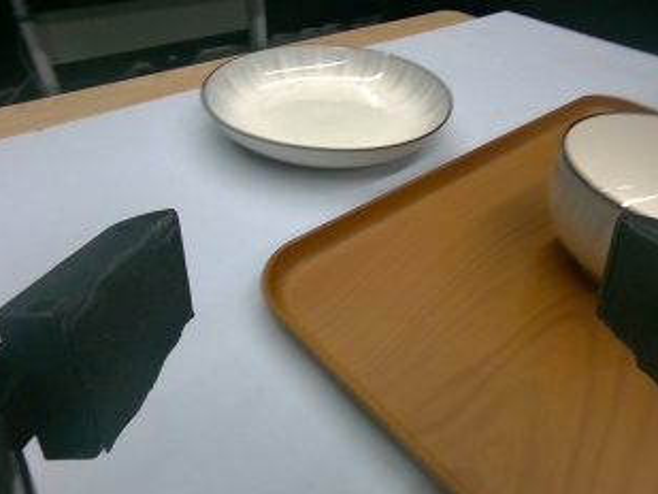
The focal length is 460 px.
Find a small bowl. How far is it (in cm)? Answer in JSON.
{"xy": [335, 107], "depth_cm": 37.8}
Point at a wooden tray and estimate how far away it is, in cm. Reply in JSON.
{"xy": [429, 292], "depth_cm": 23.4}
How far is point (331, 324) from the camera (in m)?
0.214
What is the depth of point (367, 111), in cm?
37.8
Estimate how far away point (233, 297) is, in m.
0.225
